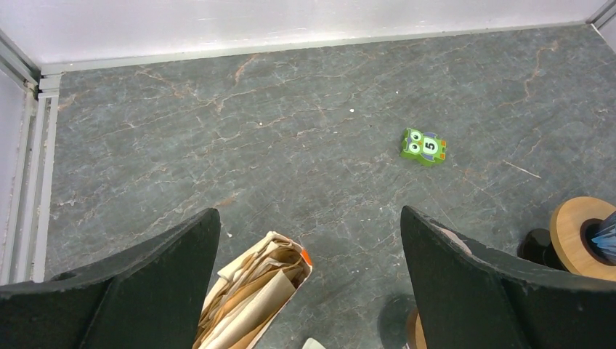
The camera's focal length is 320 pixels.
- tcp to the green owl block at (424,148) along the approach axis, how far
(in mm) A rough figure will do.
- To be level with the green owl block at (424,148), the gripper must still advance 274 mm.
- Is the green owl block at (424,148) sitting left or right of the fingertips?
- The lateral correction needed for the green owl block at (424,148) is to the right.
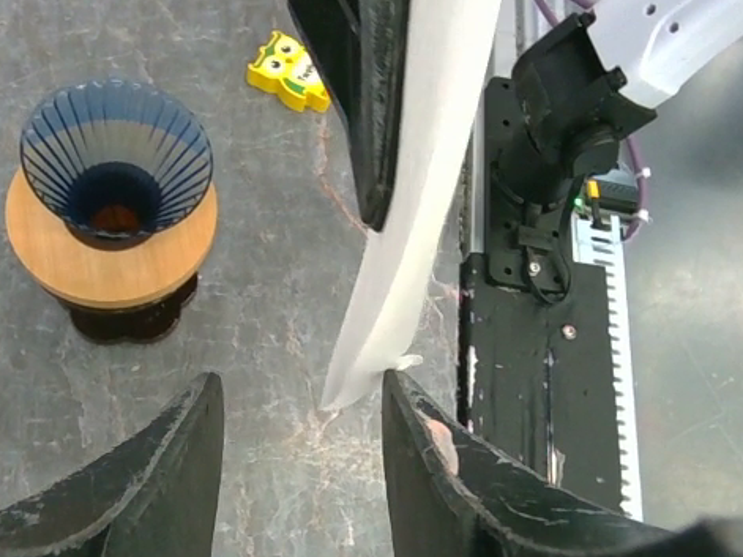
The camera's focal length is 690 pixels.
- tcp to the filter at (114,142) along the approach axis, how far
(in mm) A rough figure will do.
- To be level with the filter at (114,142), the gripper must still advance 238 mm.
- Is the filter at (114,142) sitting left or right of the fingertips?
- The lateral correction needed for the filter at (114,142) is to the left.
